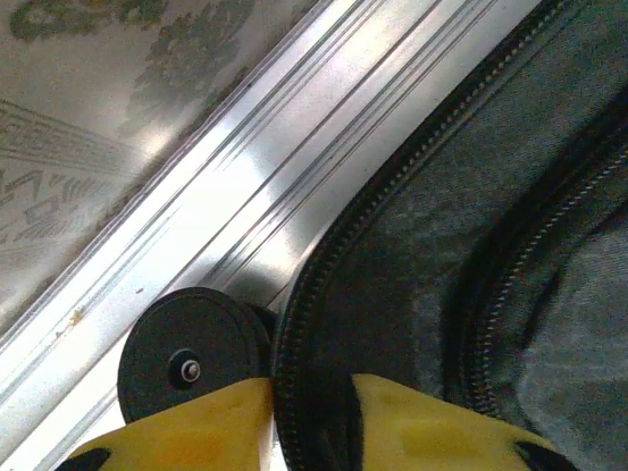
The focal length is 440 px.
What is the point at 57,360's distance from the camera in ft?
0.753

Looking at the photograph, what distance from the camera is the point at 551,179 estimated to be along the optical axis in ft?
0.358

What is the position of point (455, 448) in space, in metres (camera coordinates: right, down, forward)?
(0.021, 0.032, 0.067)

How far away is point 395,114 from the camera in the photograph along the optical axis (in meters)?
0.205

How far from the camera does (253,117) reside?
225 millimetres

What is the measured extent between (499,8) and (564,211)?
13.2cm

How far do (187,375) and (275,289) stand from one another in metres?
0.066

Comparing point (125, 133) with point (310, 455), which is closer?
point (310, 455)

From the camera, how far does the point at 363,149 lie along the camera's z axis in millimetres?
207

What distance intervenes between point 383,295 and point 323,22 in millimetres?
171

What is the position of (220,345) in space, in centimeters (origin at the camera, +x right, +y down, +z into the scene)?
(-3.2, 3.8, 15.0)

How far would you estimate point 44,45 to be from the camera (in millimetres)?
87

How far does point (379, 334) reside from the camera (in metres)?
0.107

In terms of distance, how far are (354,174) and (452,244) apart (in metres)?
0.101

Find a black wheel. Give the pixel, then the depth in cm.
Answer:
(193, 354), 15.4 cm

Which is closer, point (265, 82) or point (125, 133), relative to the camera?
point (125, 133)

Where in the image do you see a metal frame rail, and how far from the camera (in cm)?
(223,190), 22.6 cm

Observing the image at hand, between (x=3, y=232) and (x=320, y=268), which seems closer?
(x=320, y=268)

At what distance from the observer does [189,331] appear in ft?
0.509
